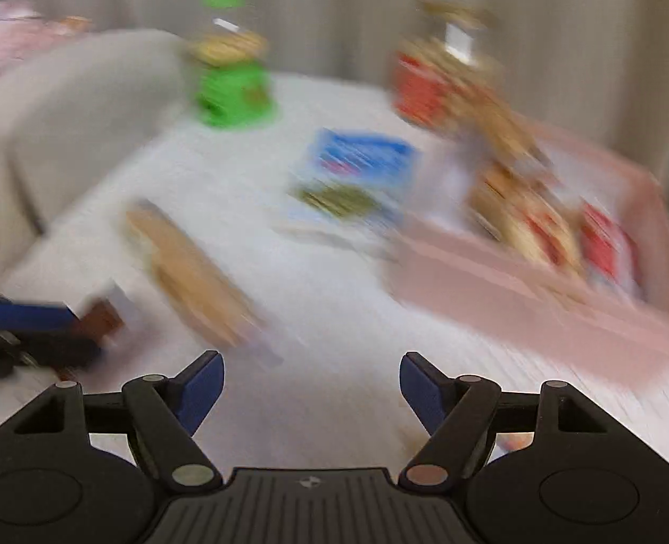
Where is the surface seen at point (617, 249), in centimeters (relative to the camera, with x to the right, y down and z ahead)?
(24.4, -1.8, 28.3)

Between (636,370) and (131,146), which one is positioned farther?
(131,146)

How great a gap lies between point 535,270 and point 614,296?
0.055 metres

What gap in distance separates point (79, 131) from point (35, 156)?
5.6 cm

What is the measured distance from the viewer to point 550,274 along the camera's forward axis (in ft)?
0.663

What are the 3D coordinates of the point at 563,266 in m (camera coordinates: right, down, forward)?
(0.165, -0.003, 0.255)

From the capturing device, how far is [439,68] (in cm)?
37.9

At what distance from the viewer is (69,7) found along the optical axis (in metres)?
0.432

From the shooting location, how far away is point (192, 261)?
24.4 centimetres

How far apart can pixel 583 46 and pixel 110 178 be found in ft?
1.895

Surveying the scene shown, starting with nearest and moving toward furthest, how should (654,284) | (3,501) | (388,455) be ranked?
(3,501)
(388,455)
(654,284)

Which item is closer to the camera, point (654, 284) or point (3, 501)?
point (3, 501)

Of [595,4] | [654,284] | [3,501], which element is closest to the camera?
[3,501]

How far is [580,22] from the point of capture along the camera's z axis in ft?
1.145

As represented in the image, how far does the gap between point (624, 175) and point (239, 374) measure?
15.02 inches

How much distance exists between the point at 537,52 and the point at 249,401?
1.630 feet

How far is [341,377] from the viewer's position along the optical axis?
0.740ft

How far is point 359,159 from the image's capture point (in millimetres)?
354

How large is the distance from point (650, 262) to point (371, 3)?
1.455ft

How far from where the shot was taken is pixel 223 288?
23.1 centimetres

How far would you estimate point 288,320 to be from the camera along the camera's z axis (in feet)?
0.827

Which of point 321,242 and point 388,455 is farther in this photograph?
point 321,242

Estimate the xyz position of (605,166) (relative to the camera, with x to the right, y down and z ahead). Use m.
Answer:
(0.264, -0.100, 0.314)
